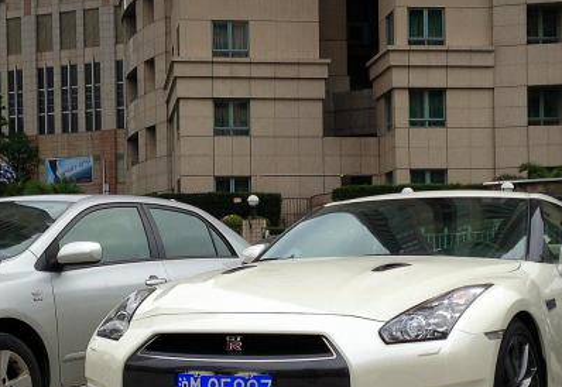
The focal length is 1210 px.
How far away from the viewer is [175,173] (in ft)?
170

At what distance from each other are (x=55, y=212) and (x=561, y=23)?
4246 cm

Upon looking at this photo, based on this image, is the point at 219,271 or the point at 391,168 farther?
the point at 391,168

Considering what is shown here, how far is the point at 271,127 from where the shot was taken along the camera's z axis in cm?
4862

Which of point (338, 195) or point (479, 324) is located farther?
point (338, 195)

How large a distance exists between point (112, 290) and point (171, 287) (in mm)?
1949

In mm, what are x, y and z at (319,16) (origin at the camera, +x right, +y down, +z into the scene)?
(1713, -7834, 53615)

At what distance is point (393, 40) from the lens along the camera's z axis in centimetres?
4807

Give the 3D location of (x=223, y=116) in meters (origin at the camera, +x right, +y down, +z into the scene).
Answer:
(-2.31, -3.11, 48.76)

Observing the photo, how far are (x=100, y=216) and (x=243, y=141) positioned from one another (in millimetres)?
40536

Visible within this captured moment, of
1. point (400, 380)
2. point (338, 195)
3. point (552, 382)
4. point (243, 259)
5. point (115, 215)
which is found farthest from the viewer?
point (338, 195)

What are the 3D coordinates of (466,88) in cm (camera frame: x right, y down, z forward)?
(726, -412, 4759)

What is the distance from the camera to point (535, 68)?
47.7 m

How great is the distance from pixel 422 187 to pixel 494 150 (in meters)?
4.18

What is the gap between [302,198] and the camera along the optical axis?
48.9 metres

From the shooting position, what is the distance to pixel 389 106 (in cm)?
4890

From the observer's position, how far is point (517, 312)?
555 cm

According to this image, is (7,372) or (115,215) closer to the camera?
(7,372)

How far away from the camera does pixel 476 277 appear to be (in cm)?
564

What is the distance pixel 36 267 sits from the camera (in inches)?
291

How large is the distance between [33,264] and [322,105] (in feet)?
143

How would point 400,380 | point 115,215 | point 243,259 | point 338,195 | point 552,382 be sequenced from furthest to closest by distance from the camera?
point 338,195
point 115,215
point 243,259
point 552,382
point 400,380

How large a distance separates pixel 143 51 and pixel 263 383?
52.7 meters
